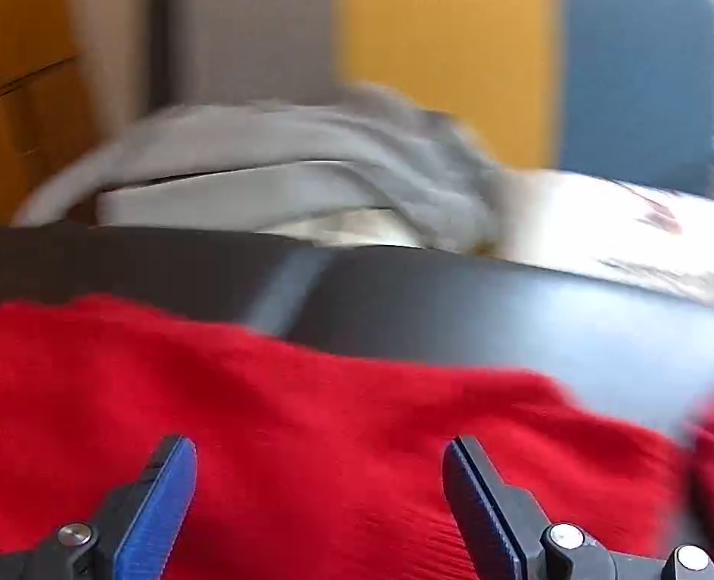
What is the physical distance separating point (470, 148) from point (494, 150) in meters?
0.092

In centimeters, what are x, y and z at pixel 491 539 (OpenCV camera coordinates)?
(2.7, 4.7, 7.7)

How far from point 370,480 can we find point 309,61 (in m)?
0.800

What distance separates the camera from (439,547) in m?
0.159

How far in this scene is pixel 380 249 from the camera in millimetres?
380

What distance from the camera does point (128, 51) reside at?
1.087 meters

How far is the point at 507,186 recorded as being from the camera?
70.2 cm

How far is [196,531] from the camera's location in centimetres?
16.7

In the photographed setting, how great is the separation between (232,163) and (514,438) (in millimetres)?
586

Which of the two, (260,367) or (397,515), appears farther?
(260,367)

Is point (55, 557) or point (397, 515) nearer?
point (55, 557)

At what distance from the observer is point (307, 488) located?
0.595 feet

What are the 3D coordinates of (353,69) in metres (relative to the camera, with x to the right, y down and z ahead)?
(0.000, -0.404, 0.783)

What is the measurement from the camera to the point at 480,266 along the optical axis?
1.168ft

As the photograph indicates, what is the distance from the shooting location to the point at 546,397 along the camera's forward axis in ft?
0.725

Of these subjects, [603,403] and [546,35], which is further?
[546,35]

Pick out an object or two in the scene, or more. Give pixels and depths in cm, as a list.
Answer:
- table (470, 300): 32.5 cm
